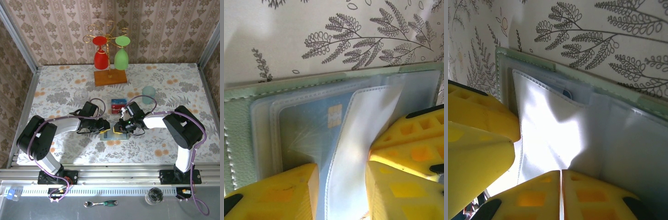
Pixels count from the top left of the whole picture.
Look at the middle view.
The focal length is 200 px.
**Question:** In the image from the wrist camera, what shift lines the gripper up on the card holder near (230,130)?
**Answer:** 4.1 cm left and 3.2 cm up to line up with the card holder near (230,130).

